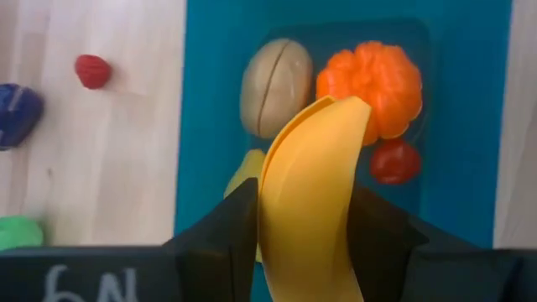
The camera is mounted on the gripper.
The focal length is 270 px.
Query: When the orange pumpkin is moved to the red tomato near (396, 160), is the motion up or down in the image?
Result: down
Query: If you start at the banana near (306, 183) and move toward the orange pumpkin in the picture, do you go down or up?
Result: up
Query: Moving the banana horizontally to reach the red tomato near (396, 160): right or left?
Result: right
Query: The red tomato near (396, 160) wider than 0.049 m?
Result: no
Query: Along the camera's depth axis, is the orange pumpkin farther or closer than the banana?
Result: farther
Query: Relative to the camera, is the red tomato near (396, 160) closer or farther than the banana?
Result: farther
Query: For horizontal centring in the photo, must the orange pumpkin travel left or right?
Result: left
